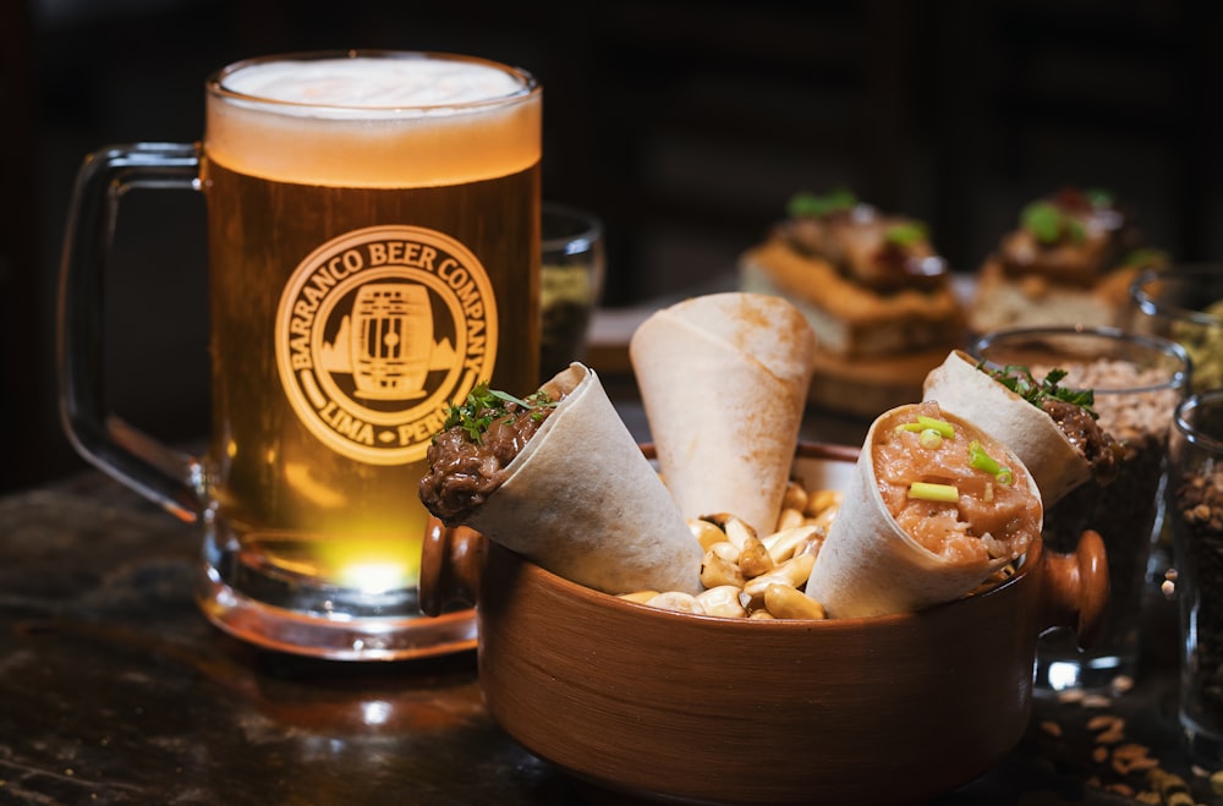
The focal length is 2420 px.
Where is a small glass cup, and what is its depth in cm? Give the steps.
Pixel: (1113, 505)
Opposite edges: (1106, 329), (1106, 686)
Size in the image = 686 - 329 = 357 px
Real size ≈ 9.5 cm
Distance from the camera = focal length · real size / size in the image = 2420 · 9.5 / 357 = 64.4 cm
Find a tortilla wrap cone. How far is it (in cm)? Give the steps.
Pixel: (724, 400)
Opposite edges: (719, 295), (731, 513)
Size in the image = √((731 - 719)² + (513 - 295)²) = 218 px
Real size ≈ 5.4 cm
Distance from the camera = focal length · real size / size in the image = 2420 · 5.4 / 218 = 59.9 cm
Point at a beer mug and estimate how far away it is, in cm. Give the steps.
Pixel: (328, 325)
Opposite edges: (264, 643), (382, 51)
Size in the image = √((382 - 264)² + (643 - 51)²) = 604 px
Real size ≈ 15.4 cm
Distance from the camera = focal length · real size / size in the image = 2420 · 15.4 / 604 = 61.7 cm
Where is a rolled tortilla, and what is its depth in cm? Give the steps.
Pixel: (592, 500)
Opposite edges: (533, 437), (685, 591)
Size in the image = √((685 - 533)² + (591 - 437)²) = 216 px
Real size ≈ 4.8 cm
Distance from the camera = focal length · real size / size in the image = 2420 · 4.8 / 216 = 53.8 cm
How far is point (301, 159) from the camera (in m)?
0.600
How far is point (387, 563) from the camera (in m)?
0.630
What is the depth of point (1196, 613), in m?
0.607
